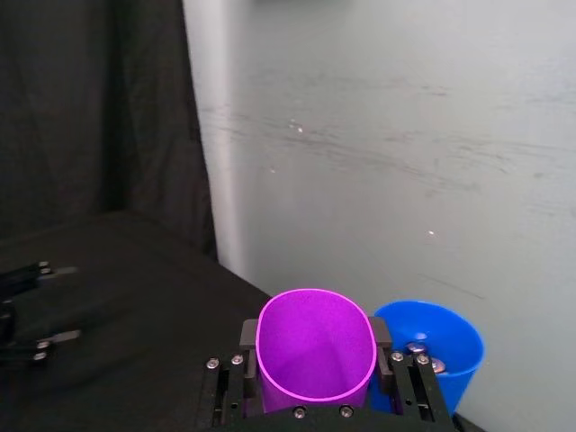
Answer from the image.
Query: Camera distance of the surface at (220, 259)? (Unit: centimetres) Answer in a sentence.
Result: Seen from the camera, the surface at (220, 259) lies at a depth of 117.8cm.
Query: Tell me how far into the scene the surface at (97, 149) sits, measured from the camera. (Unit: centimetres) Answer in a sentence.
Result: Along the camera's viewing axis, the surface at (97, 149) is 75.8cm out.
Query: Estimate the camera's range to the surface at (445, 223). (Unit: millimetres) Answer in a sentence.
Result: The surface at (445, 223) appears at a camera distance of 617mm.
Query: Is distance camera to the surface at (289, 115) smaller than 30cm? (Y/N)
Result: N
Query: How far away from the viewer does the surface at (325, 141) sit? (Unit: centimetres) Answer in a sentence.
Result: The surface at (325, 141) is at a depth of 74.5cm.
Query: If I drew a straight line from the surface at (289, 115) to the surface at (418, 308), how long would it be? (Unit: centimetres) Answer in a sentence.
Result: Measured in 3D, the distance from the surface at (289, 115) to the surface at (418, 308) is 63.5cm.
